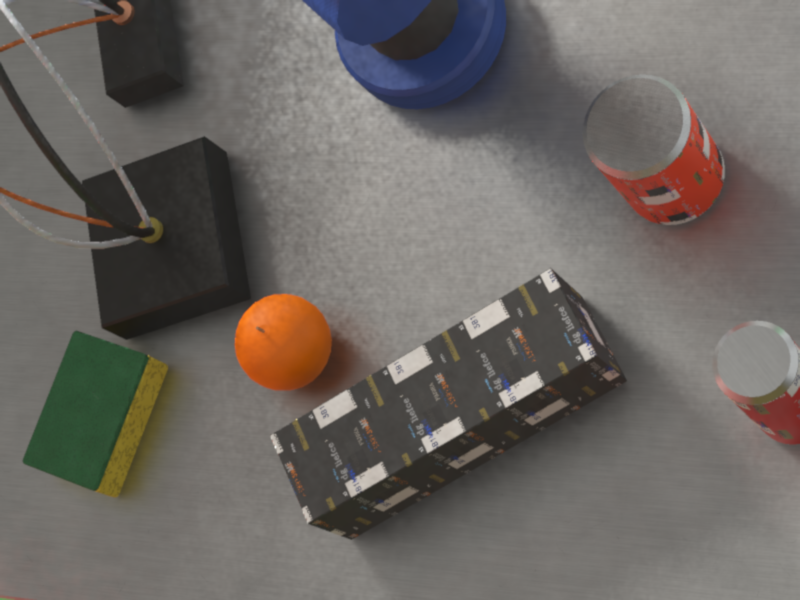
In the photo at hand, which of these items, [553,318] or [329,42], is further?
[329,42]

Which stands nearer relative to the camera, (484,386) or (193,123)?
(484,386)

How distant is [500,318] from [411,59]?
24.0 cm

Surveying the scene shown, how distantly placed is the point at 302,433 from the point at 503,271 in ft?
0.64

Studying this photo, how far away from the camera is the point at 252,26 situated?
4.927 ft

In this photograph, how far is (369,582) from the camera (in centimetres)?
133.5

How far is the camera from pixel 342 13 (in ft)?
4.11

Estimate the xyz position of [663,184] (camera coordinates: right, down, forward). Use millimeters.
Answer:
(176, -77, 1239)

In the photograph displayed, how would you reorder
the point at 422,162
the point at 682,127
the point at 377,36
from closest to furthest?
the point at 682,127 → the point at 377,36 → the point at 422,162

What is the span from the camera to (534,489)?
51.41 inches

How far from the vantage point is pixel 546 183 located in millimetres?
1365

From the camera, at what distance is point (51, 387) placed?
4.721 feet

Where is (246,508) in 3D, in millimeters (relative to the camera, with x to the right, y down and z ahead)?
(-115, 156, 1388)

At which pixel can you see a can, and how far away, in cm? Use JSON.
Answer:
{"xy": [654, 149], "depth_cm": 122.0}

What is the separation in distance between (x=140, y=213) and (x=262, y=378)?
168mm

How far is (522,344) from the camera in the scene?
1.25 meters

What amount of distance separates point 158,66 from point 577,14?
0.34 m

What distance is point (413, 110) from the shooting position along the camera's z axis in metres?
1.42

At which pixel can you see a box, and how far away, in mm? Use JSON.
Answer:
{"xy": [447, 407], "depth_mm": 1264}
